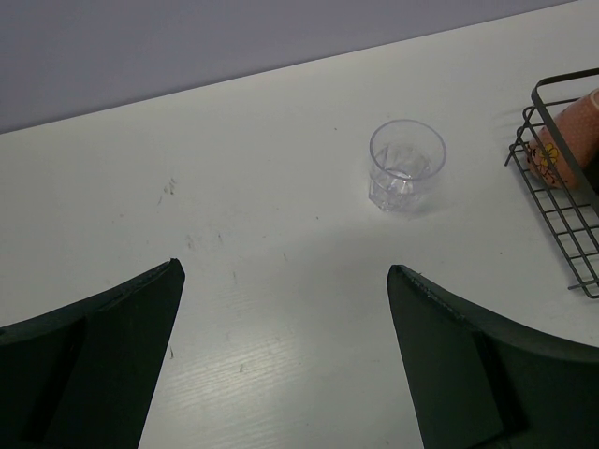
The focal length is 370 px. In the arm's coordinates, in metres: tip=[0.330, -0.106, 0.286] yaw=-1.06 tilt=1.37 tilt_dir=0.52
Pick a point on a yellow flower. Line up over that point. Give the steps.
Yellow flower: at (552, 152)
Going straight down, the gripper lands at: (299, 363)
Offset right in the image ≈ 0.290 m
Offset up in the image ≈ 0.220 m
Image right, in the arm's axes = (cos(yaw), sin(yaw)) = (cos(-1.06), sin(-1.06)) = (0.489, -0.872)
Image up, in the arm's axes = (-sin(yaw), cos(yaw)) = (0.872, 0.489)
Move = offset right × image right + offset up × image up = 0.290 × (0.489, -0.872) + 0.220 × (0.872, 0.489) = (0.334, -0.145) m
Target = tip + move = (0.330, -0.106) + (0.334, -0.145) = (0.664, -0.251) m
Length of the move = √(0.334² + (-0.145)²) = 0.364 m
Lined up before the move (within 0.02 m)? 0.364 ≥ 0.02, so no
